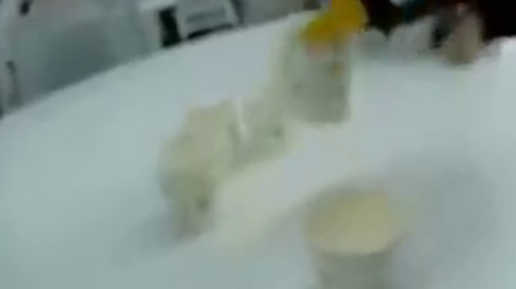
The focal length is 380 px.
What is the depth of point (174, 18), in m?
2.572
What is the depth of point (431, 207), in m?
0.402
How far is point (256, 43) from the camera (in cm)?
104.2
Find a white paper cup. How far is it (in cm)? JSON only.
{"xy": [352, 225], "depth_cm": 26.2}
